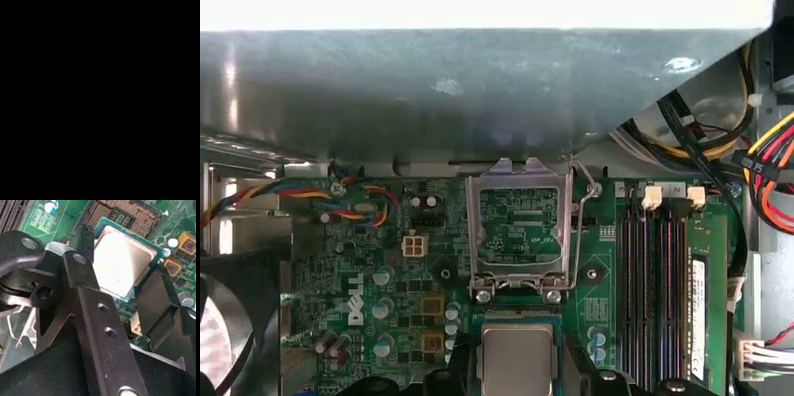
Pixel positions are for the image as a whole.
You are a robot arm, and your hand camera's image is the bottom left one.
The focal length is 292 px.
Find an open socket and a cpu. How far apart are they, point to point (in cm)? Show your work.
Open socket: at (121, 204), depth ≈ 16.8 cm
Cpu: at (119, 259), depth ≈ 15.0 cm
Offset in the image plane ≈ 3.4 cm
Depth offset = 16.8 - 15.0 = 1.8 cm
Total distance = √(offset in the image plane² + depth offset²) = √(3.4² + 1.8²) = 3.8 cm
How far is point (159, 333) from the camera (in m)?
0.13
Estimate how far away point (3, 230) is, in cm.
17.6
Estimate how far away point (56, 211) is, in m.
0.17
